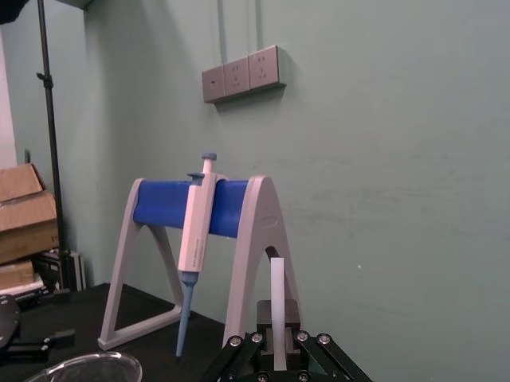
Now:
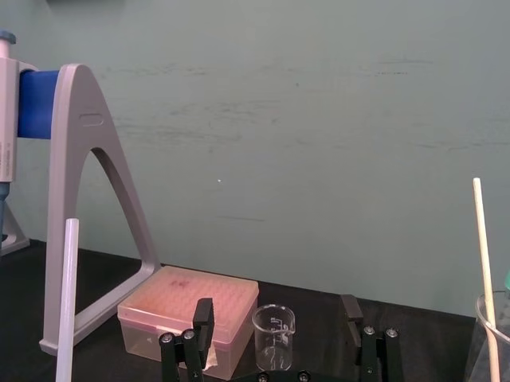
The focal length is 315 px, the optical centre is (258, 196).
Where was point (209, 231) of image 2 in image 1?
[347, 319]
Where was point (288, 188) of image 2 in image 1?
[443, 282]
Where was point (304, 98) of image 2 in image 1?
[462, 185]
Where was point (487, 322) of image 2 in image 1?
out of view
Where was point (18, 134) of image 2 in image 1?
[209, 232]
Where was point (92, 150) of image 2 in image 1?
[266, 248]
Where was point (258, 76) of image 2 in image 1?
[406, 164]
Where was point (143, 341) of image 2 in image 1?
out of view
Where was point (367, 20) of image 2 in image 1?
out of view
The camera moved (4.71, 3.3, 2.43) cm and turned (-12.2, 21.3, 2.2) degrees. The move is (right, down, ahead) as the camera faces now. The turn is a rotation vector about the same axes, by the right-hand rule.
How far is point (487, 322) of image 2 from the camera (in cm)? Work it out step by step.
Same point in image 1: out of view, so can't triangulate
Depth ~ 21.1 cm
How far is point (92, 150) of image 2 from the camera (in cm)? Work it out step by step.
Same point in image 1: (266, 248)
Lens distortion: small
With the camera's turn undone = (266, 248) rotated by (12.2, -21.3, -2.2) degrees = (145, 183)
Disparity in x = 145 - 92 = 53 px
Pixels from centre = 145 - 258 = -113 px
Depth = (focal length * move right - pixels from centre * move ahead) / disparity = (315 * 4.71 - (-113) * 2.43) / 53 = (1483.65 - (-274.59)) / 53 = 1758.24 / 53 = 33.2 cm
